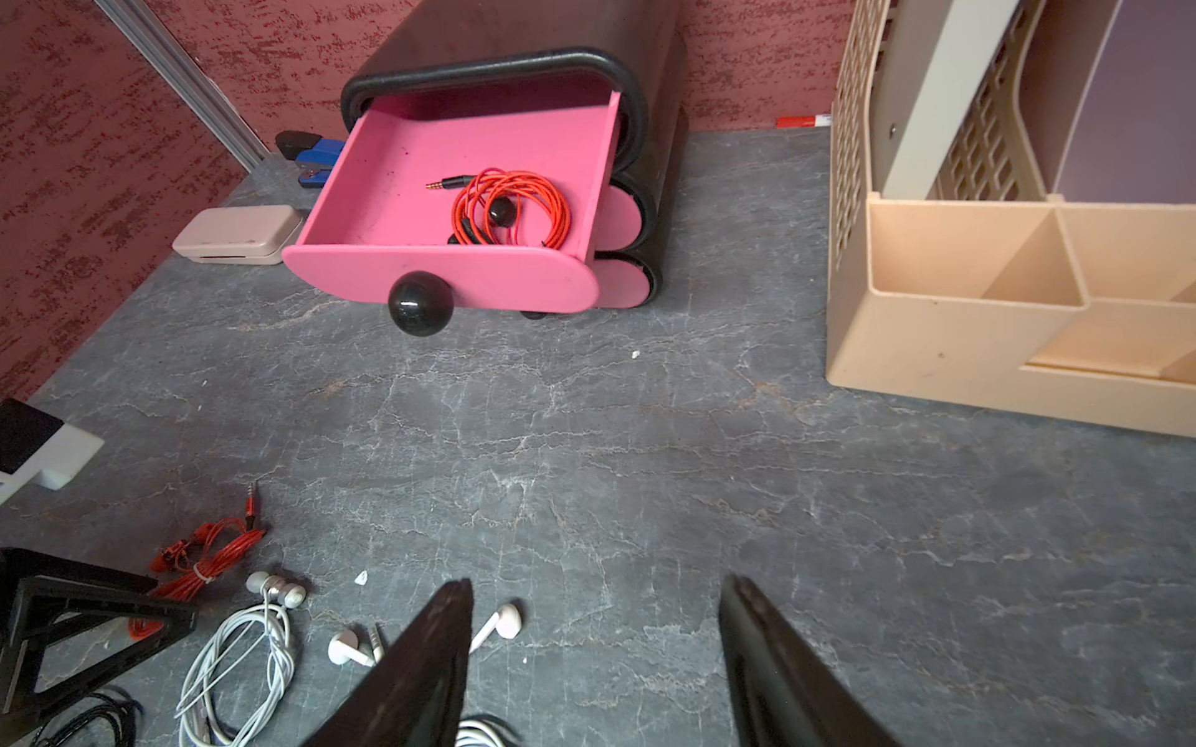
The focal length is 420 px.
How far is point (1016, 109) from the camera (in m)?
0.251
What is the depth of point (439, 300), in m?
0.204
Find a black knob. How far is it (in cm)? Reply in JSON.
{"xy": [421, 294], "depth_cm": 20.0}
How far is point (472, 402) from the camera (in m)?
0.340
